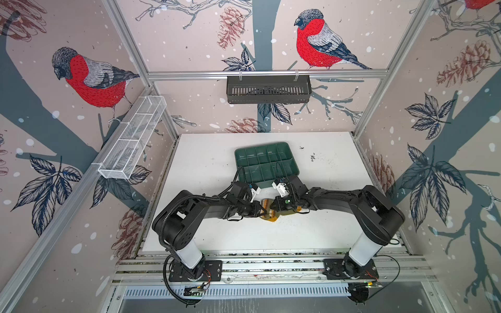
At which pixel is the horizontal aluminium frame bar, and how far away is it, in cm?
(354, 74), 93.2 cm
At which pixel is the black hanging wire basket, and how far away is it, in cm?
(240, 89), 95.2 cm
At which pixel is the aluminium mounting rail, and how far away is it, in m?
(395, 266), 0.678 m
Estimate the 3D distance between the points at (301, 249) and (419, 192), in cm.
53.9
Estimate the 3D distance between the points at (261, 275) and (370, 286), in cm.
40.6
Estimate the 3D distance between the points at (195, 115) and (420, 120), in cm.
109.4
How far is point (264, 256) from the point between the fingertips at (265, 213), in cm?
17.3
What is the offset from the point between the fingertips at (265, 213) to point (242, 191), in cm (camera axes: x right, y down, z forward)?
-9.9, -12.6, -11.6
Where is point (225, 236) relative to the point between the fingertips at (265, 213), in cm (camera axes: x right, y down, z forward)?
-17.7, 8.3, -5.2
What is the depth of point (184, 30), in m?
0.814
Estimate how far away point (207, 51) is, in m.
0.876
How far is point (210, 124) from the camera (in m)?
1.208
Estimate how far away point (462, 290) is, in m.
0.630
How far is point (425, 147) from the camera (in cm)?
73.4
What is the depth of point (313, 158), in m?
1.105
